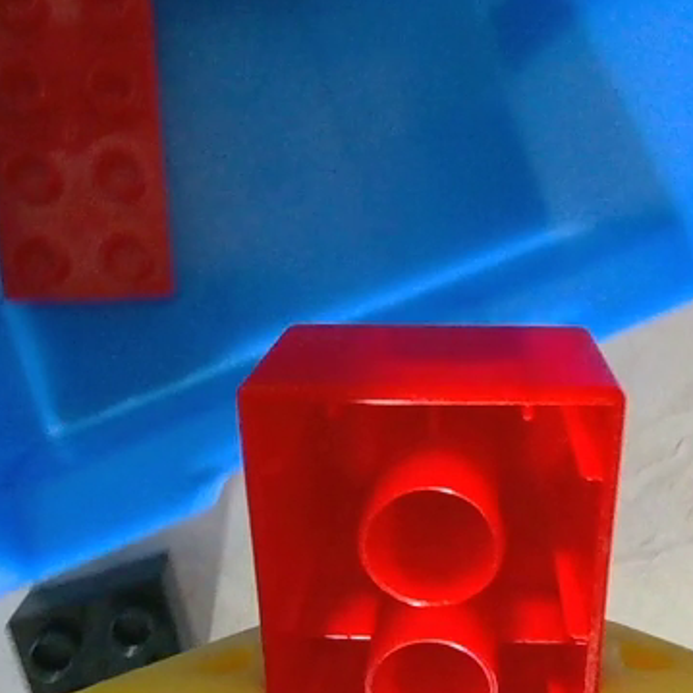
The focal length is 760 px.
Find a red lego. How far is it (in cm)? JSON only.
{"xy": [429, 466], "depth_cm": 6.3}
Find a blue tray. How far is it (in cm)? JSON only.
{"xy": [477, 114], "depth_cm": 18.6}
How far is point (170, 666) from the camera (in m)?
0.077
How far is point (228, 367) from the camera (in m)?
0.175
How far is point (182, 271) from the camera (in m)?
0.171
